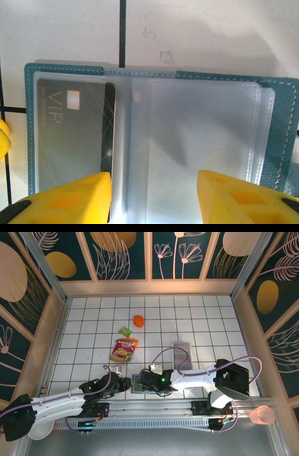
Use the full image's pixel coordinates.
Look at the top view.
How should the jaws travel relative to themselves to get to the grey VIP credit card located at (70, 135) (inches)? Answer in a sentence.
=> In gripper coordinates, the offset from the fingertips to the grey VIP credit card located at (70, 135) is 2.0in left, 0.3in up and 1.2in forward.
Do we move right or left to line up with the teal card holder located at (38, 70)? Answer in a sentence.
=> The teal card holder located at (38, 70) lies to the gripper's left.
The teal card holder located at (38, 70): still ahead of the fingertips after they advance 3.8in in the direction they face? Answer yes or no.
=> no
